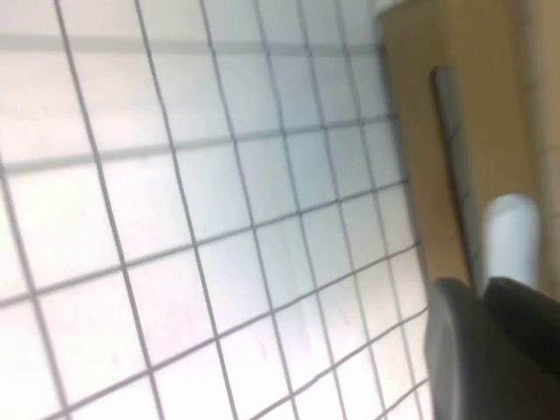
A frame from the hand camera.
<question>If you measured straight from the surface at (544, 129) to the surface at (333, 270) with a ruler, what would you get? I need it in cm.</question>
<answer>15.5</answer>
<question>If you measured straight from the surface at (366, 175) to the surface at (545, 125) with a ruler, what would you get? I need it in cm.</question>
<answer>11.3</answer>
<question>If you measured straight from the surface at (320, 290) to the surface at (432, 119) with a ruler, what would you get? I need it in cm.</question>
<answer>14.6</answer>
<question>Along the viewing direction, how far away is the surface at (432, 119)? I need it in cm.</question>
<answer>36.8</answer>
